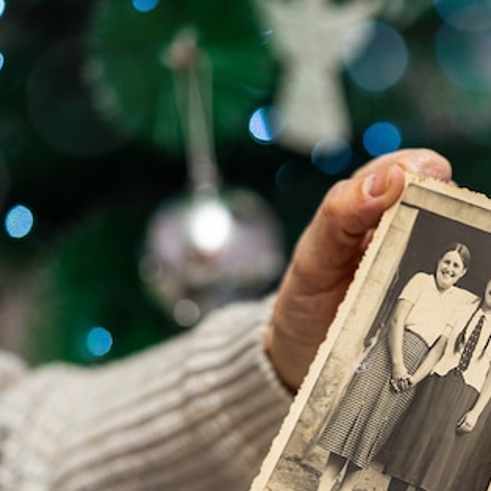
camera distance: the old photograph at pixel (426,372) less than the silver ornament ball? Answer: yes
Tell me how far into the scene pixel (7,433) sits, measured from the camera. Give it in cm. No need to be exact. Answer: 78 centimeters
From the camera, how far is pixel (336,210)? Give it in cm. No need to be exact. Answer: 64 centimeters
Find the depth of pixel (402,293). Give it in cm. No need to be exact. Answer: 62 centimeters
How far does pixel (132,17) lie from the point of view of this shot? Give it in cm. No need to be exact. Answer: 91 centimeters
